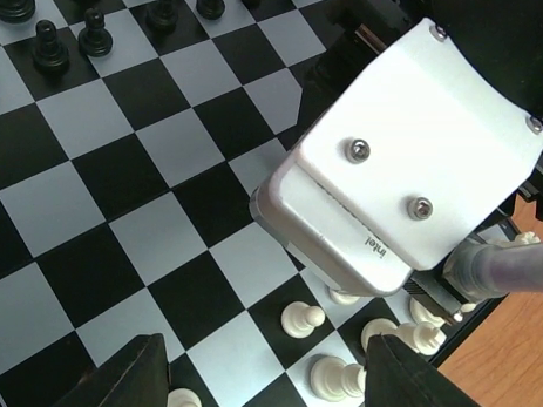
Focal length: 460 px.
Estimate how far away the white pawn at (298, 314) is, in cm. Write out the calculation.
Physical size ≈ 1.5 cm
Endpoints: (289, 304), (312, 331)
Size in pixels = √((312 − 289)² + (331 − 304)²) = 35 px
Depth = focal length × physical size / size in pixels = 460 × 1.5 / 35 = 19.7 cm
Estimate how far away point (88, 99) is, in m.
0.211
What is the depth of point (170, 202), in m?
0.208
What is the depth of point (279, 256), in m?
0.217
